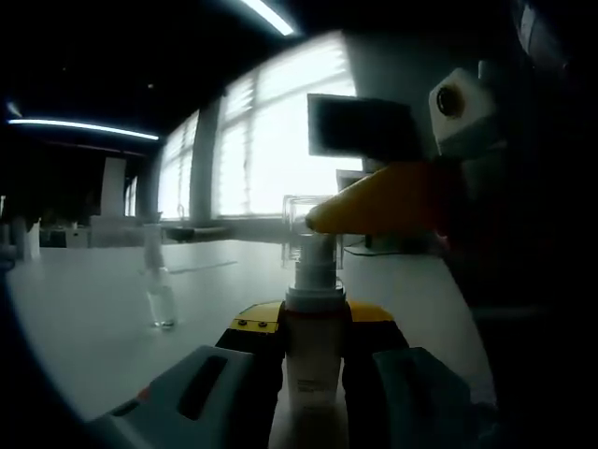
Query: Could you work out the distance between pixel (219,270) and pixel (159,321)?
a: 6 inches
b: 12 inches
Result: b
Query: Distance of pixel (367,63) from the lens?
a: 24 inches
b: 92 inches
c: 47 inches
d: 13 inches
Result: c
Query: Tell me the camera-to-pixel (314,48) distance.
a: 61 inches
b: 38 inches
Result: a
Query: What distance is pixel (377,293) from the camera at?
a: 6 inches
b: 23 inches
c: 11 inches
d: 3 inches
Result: c
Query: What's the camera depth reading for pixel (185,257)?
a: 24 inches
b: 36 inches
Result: a
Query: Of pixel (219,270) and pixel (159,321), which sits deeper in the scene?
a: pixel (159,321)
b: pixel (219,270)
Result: b
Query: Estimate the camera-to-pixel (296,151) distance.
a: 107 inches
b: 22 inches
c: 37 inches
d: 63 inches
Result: d
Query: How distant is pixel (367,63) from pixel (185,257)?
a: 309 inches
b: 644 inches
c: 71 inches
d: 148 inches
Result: c
